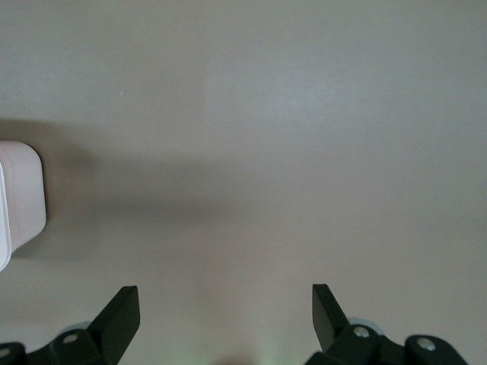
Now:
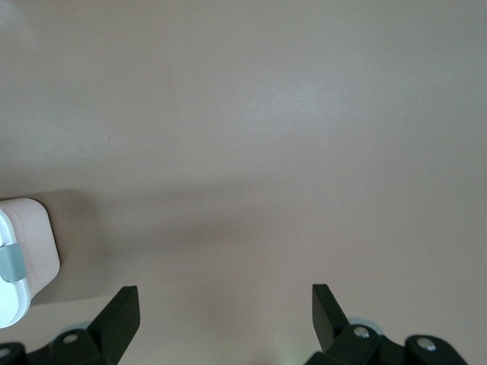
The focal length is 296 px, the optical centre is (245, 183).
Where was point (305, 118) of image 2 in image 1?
[340, 115]
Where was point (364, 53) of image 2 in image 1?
[416, 58]
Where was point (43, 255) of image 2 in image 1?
[31, 208]
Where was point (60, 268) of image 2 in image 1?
[46, 223]
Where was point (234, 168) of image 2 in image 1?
[255, 153]
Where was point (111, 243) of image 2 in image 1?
[106, 208]
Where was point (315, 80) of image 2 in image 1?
[359, 77]
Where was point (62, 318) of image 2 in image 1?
[38, 277]
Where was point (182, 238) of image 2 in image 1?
[184, 216]
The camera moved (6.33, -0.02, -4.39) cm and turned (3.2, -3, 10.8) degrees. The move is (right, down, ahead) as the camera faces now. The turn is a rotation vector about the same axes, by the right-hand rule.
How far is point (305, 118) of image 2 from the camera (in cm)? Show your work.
Same point in image 1: (340, 115)
Lens distortion: small
Without the rotation = (340, 115) rotated by (-3.2, 3, -10.8) degrees = (343, 113)
Parallax in x = 343 - 305 = 38 px
Pixels from centre = 343 - 245 = 98 px
Depth = (focal length * move right - pixels from centre * move ahead) / parallax = (296 * 6.33 - 98 * (-4.39)) / 38 = (1873.68 - (-430.22)) / 38 = 2303.9 / 38 = 60.6 cm
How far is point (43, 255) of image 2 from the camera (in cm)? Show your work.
Same point in image 1: (31, 208)
Lens distortion: small
Without the rotation = (31, 208) rotated by (-3.2, 3, -10.8) degrees = (61, 261)
Parallax in x = 61 - 43 = 18 px
Pixels from centre = 61 - 245 = -184 px
Depth = (focal length * move right - pixels from centre * move ahead) / parallax = (296 * 6.33 - (-184) * (-4.39)) / 18 = (1873.68 - 807.76) / 18 = 1065.92 / 18 = 59.2 cm
